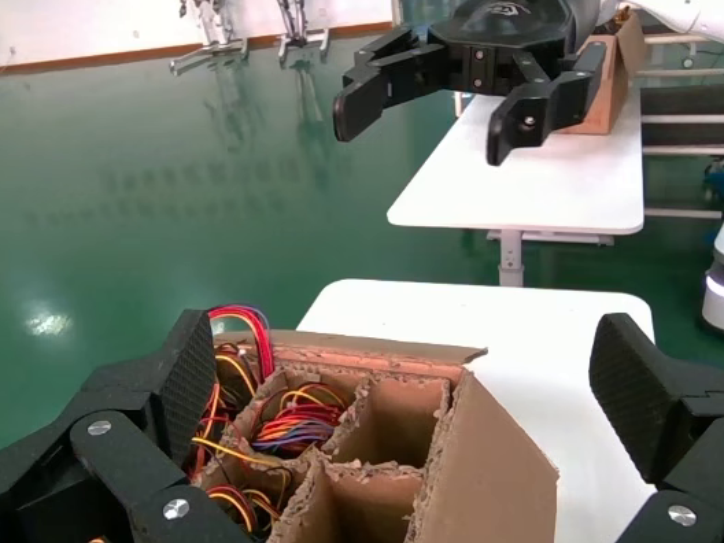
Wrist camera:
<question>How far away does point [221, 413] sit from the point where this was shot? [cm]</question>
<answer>50.0 centimetres</answer>
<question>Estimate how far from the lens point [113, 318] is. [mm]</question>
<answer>2494 millimetres</answer>
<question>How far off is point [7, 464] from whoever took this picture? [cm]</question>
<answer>9.8 centimetres</answer>
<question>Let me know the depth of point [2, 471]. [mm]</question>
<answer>96 millimetres</answer>
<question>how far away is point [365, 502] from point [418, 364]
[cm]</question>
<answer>12.4 centimetres</answer>
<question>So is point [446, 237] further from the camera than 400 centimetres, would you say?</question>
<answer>no</answer>
